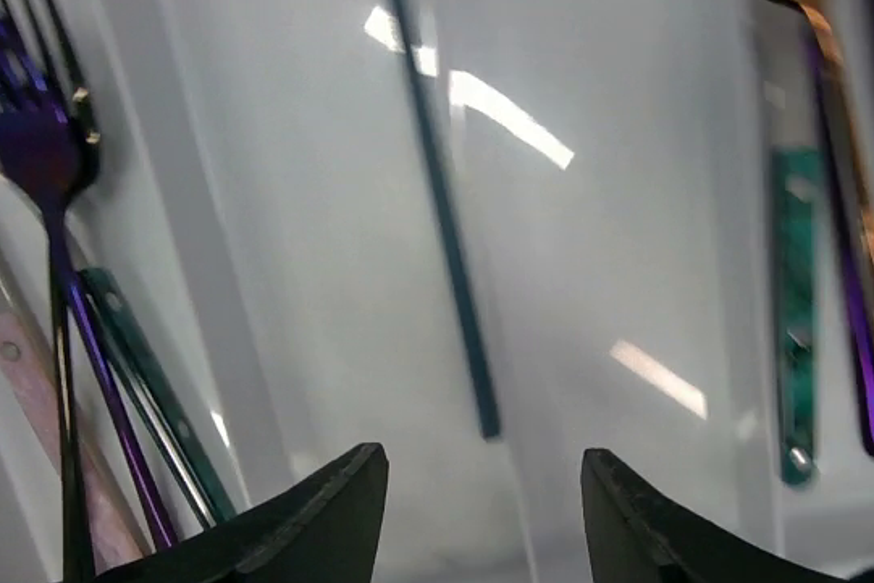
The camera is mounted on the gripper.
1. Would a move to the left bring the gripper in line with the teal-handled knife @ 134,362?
yes
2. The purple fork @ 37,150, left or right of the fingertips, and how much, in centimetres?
14.3 cm to the left to line up with the purple fork @ 37,150.
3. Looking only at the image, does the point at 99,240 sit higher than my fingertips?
Yes.
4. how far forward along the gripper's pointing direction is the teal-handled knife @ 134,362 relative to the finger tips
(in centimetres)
6.3 cm ahead.
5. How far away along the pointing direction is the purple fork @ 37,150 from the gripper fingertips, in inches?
Roughly 3.9 in.
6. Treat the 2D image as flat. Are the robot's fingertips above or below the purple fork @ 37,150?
In the 2D image, the robot's fingertips are below the purple fork @ 37,150.
